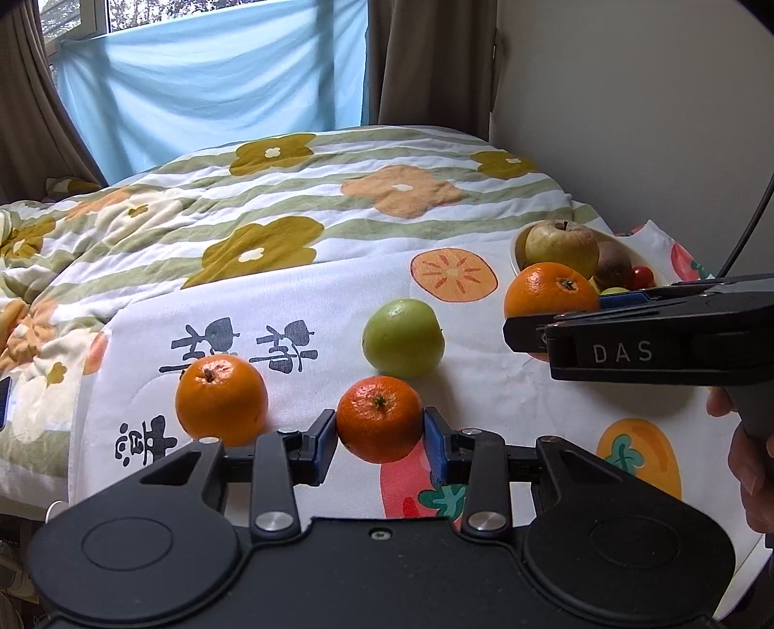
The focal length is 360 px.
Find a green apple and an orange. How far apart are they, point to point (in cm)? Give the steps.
Green apple: at (404, 343), depth ≈ 22.5 cm
Orange: at (221, 398), depth ≈ 18.8 cm
Gap across the image ≈ 10.9 cm
Depth gap = 22.5 - 18.8 = 3.7 cm
Straight-line distance = √(gap across the image² + depth gap²) = √(10.9² + 3.7²) = 11.5 cm
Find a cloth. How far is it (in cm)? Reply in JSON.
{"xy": [149, 95], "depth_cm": 95.9}
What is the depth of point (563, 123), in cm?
93.4
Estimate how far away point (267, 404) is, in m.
0.22
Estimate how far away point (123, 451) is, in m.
0.20
